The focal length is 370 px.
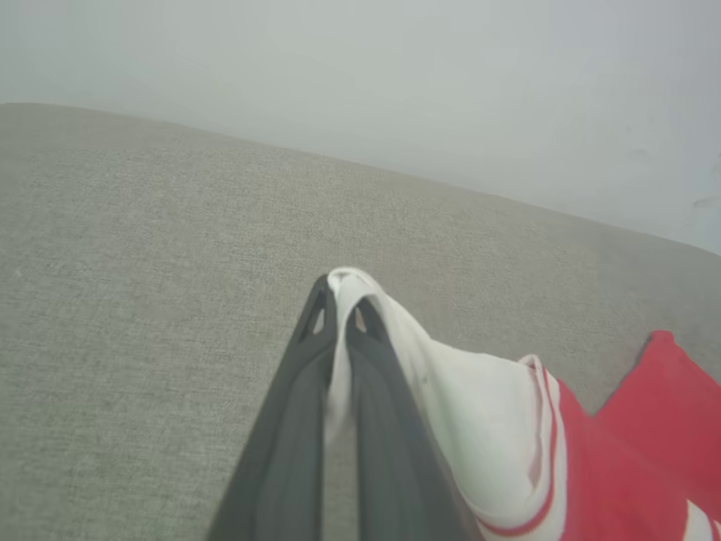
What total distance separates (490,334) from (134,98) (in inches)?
23.46

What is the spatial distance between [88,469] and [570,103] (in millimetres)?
706

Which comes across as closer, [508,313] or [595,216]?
[508,313]

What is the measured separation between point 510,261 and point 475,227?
0.180 ft

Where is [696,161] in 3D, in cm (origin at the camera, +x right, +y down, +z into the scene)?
(61.0, -19.7, 65.3)

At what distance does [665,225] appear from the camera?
2.447 ft

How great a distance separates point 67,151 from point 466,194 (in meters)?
0.416

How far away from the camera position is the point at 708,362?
0.325m

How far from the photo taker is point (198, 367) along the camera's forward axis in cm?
20.1

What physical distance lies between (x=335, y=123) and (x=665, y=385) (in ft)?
1.687

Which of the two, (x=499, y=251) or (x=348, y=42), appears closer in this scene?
(x=499, y=251)

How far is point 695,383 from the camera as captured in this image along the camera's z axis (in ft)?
0.954

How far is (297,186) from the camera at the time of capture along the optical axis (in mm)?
360

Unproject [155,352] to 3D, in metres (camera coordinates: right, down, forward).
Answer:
(-0.113, 0.045, 0.200)

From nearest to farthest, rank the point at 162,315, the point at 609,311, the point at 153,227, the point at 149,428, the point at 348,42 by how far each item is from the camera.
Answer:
the point at 149,428 → the point at 162,315 → the point at 153,227 → the point at 609,311 → the point at 348,42

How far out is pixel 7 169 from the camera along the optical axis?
10.89 inches

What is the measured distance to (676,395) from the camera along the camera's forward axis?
27.4cm

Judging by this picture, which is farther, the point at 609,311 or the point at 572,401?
the point at 609,311

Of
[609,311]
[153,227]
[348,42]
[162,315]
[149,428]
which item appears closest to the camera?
[149,428]

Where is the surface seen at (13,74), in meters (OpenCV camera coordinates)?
(-0.516, -0.291, 0.504)

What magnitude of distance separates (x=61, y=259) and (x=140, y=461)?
142 mm

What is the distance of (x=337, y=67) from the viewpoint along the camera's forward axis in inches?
20.52

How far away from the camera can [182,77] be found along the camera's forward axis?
520 mm
